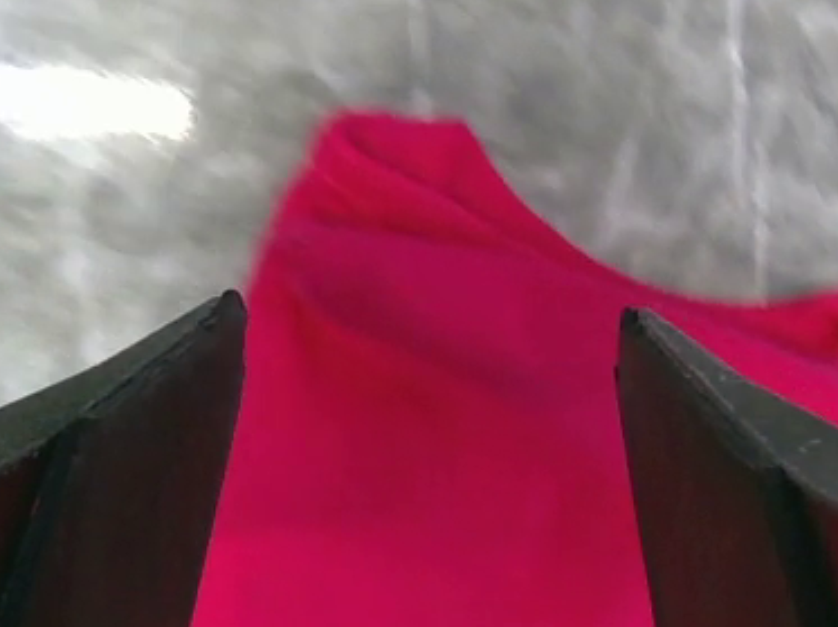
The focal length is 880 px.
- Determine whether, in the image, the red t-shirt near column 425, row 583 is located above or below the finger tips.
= below
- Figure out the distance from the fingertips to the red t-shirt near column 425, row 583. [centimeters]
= 11.9
